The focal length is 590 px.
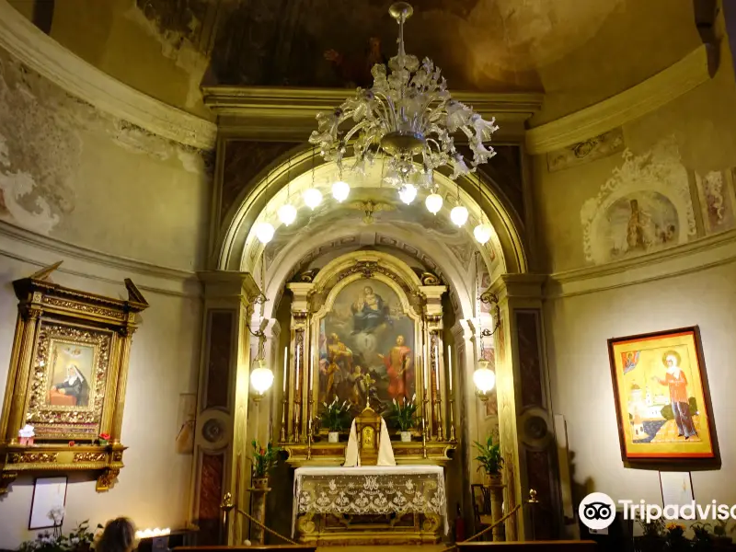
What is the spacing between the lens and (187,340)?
286 inches

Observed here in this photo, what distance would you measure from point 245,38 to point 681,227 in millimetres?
6141

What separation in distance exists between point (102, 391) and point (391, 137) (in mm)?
4132

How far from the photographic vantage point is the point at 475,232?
6.38 meters

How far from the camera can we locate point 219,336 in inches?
288

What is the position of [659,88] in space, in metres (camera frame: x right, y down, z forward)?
(3.45, -2.22, 6.93)

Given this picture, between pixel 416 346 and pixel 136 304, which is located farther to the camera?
pixel 416 346

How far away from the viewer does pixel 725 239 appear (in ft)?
19.9

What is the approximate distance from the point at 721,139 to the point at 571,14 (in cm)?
268

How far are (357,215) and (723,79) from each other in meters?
6.57

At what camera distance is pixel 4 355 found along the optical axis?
5537 mm

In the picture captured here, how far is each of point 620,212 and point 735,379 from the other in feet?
7.66

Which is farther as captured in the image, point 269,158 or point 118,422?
point 269,158

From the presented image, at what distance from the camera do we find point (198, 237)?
764 centimetres

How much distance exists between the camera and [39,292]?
226 inches

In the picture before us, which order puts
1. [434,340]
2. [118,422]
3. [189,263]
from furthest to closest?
1. [434,340]
2. [189,263]
3. [118,422]

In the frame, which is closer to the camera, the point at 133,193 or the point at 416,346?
the point at 133,193

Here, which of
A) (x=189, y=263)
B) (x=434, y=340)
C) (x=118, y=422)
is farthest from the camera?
(x=434, y=340)

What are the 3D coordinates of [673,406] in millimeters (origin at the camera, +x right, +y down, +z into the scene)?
(3267, 1390, 6237)

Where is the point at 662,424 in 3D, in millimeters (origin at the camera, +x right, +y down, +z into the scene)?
(3173, 1599, 6285)

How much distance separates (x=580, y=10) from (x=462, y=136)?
7.07 feet

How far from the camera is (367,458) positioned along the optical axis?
34.4 ft

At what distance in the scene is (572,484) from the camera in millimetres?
6996
